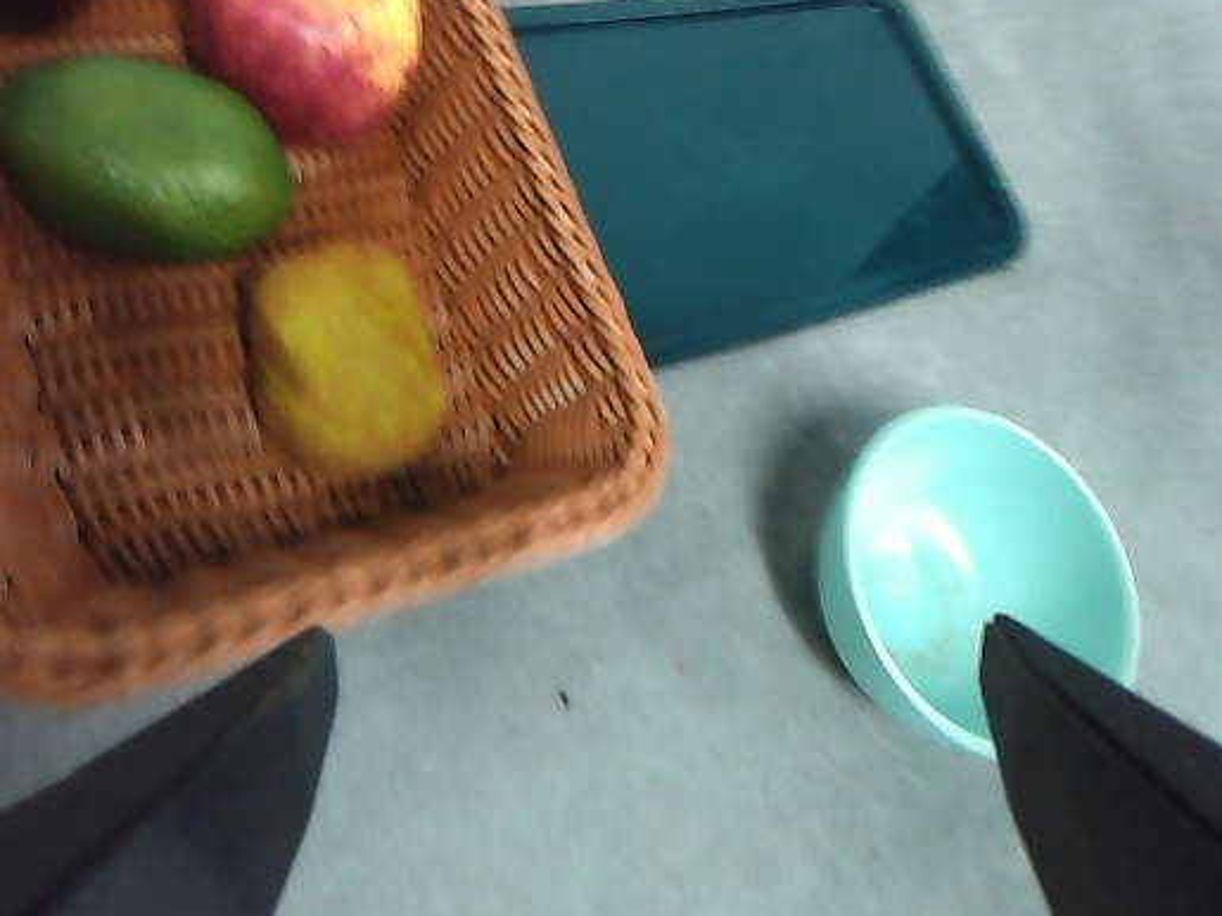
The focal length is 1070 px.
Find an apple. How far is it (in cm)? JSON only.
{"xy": [307, 10], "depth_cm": 32.4}
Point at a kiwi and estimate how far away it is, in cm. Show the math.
Pixel: (342, 357)
Edge pixels: (311, 248), (376, 476)
Size in pixels = √((376 − 311)² + (476 − 248)²) = 237 px
True size ≈ 7.2 cm
Depth = focal length × true size ÷ size in pixels = 1070 × 7.2 ÷ 237 = 32.5 cm
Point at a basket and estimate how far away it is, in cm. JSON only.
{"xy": [577, 276], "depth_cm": 34.2}
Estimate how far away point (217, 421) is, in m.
0.337
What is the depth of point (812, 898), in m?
0.356
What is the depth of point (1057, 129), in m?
0.572
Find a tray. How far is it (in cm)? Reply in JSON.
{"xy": [765, 155], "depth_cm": 47.6}
